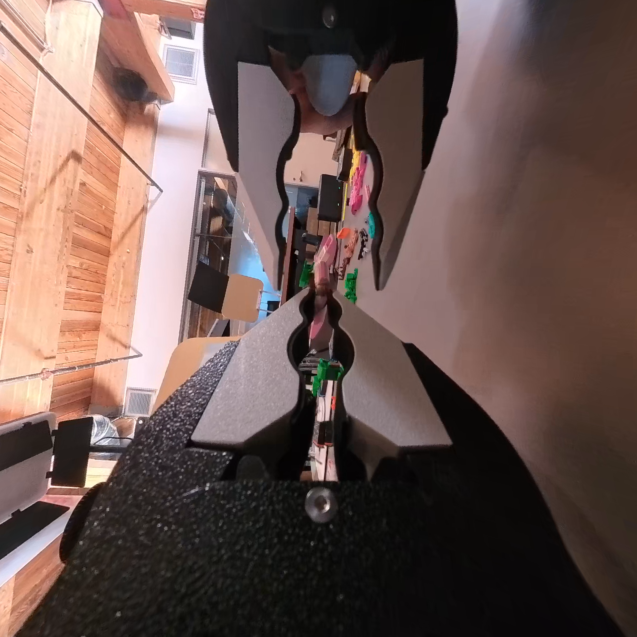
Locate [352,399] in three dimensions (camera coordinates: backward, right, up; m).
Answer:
(-0.075, 0.009, -0.023)

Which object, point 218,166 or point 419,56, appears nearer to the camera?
point 419,56

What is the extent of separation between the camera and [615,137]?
0.254ft

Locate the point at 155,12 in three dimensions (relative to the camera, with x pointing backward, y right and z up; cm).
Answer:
(-283.5, -173.3, 324.7)

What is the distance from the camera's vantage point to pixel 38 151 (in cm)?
254.8

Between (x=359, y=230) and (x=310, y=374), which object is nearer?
(x=359, y=230)

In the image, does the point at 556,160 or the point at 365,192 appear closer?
the point at 556,160

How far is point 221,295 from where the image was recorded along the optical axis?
1768mm

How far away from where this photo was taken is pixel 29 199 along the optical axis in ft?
8.300

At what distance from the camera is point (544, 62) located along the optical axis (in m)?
0.104

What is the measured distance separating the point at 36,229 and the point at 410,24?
3.711 m

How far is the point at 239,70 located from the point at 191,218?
14.781 ft

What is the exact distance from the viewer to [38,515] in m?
0.598

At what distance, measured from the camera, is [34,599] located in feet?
10.240

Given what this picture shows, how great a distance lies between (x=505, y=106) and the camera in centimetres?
12.3

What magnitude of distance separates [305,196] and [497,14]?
4526 millimetres

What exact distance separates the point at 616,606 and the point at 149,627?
105mm

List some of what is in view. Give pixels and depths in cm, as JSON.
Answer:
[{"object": "pink lego assembly", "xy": [323, 265], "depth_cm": 14.4}, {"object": "table", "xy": [517, 241], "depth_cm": 10.9}]
